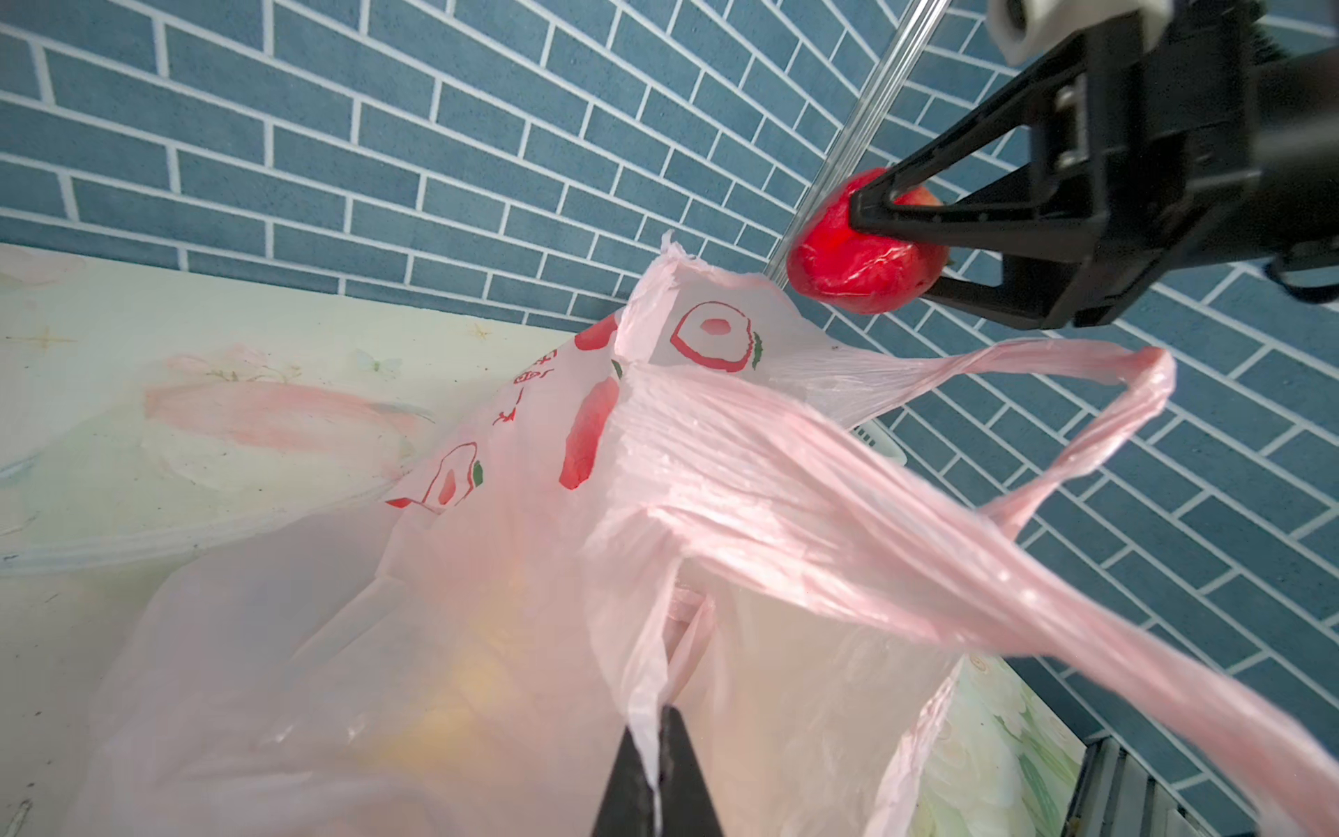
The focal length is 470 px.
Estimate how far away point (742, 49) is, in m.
0.572
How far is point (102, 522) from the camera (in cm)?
25.1
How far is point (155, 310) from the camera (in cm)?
36.8
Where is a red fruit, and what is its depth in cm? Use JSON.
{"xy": [867, 274], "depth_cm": 19.6}
